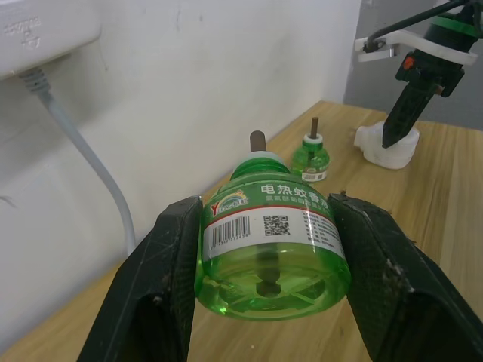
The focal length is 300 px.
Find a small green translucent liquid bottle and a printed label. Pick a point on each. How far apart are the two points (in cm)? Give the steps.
Small green translucent liquid bottle: at (272, 264), depth ≈ 6.9 cm
Printed label: at (269, 224), depth ≈ 7.2 cm
Difference across the image ≈ 0.9 cm
Depth difference = 7.2 - 6.9 = 0.3 cm
Distance = √(difference across the image² + depth difference²) = √(0.9² + 0.3²) = 0.9 cm
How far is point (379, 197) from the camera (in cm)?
39.1
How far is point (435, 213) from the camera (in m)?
0.36
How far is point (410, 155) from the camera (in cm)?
42.0
